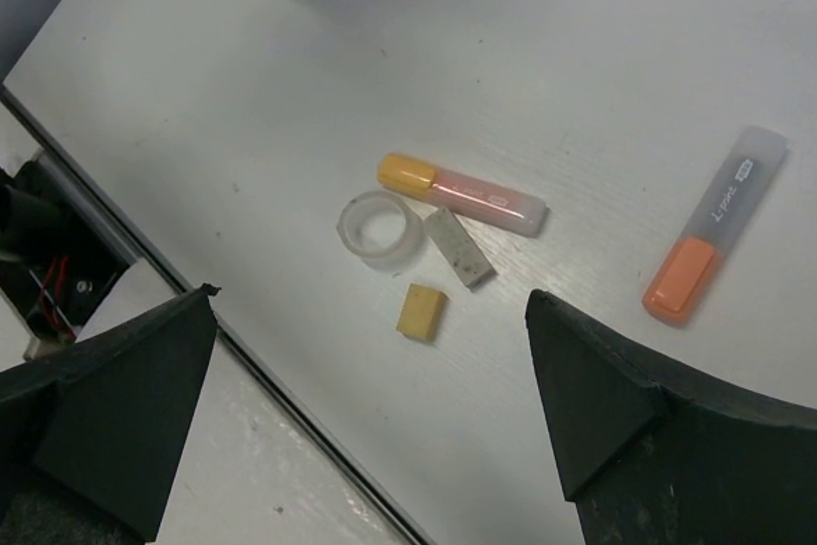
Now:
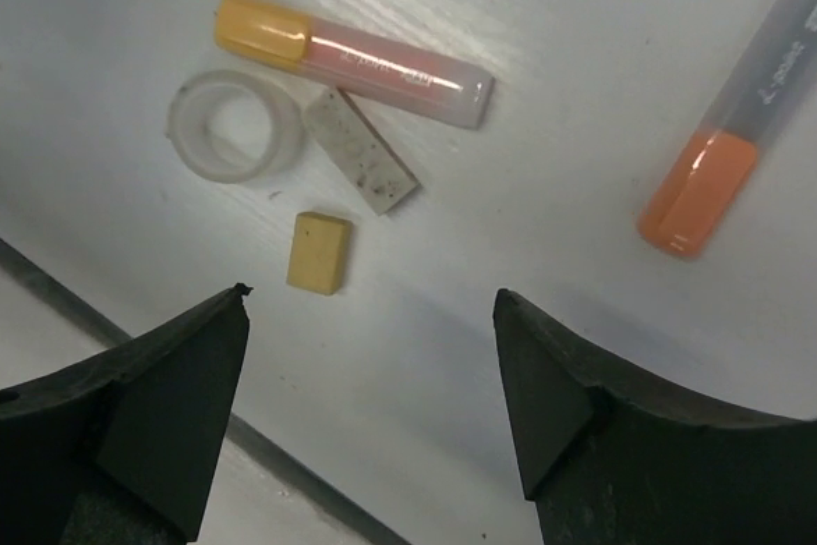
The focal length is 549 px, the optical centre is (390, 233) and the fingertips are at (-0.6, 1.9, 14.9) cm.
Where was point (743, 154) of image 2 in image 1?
[705, 250]
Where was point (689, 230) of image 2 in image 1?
[674, 299]
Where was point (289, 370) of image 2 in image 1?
[386, 401]
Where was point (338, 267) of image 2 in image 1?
[433, 320]
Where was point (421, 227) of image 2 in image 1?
[493, 299]
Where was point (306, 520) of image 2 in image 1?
[376, 537]
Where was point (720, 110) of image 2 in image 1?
[690, 226]
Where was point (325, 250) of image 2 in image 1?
[426, 307]
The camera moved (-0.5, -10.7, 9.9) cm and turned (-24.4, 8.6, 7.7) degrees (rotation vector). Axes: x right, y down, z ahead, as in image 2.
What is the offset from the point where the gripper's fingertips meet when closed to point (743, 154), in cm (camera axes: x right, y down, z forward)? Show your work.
Same point in image 1: (705, 250)
Lens distortion: small
Without the rotation = (705, 250) rotated by (24.4, -8.6, -7.7) degrees = (610, -27)
Shift in y = -27 − 154 = -181 px
Pixels from centre = -27 − 233 = -260 px
Depth = (focal length × move down − pixels from centre × move ahead) ÷ shift = (549 × (-10.7) − (-260) × 9.9) ÷ (-181) = (-5874.3 − (-2574)) ÷ (-181) = -3300.3 ÷ (-181) = 18.2 cm
Right of the camera ≈ 11.9 cm
Down from the camera ≈ -2.7 cm
From the fingertips = (right, down, depth) − fingertips = (11.9, -2.7, 18.2) − (-0.6, 1.9, 14.9) = (12.5, -4.6, 3.3) cm
Between the fingers? no
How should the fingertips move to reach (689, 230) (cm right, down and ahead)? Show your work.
Same point in image 1: (674, 299)
Lens distortion: small
Without the rotation = (674, 299) rotated by (24.4, -8.6, -7.7) degrees = (578, 29)
Shift in y = 29 − 230 = -201 px
Pixels from centre = 29 − 233 = -204 px
Depth = (focal length × move down − pixels from centre × move ahead) ÷ shift = (549 × (-10.7) − (-204) × 9.9) ÷ (-201) = (-5874.3 − (-2019.6)) ÷ (-201) = -3854.7 ÷ (-201) = 19.2 cm
Right of the camera = (x − centre x) × depth ÷ focal length = (689 − 390) × 19.2 ÷ 549 = 10.5 cm
Down from the camera = (y − centre y) × depth ÷ focal length = (230 − 233) × 19.2 ÷ 549 = -0.1 cm
From the fingertips = (right, down, depth) − fingertips = (10.5, -0.1, 19.2) − (-0.6, 1.9, 14.9) = (11.1, -2.0, 4.3) cm
Between the fingers? no
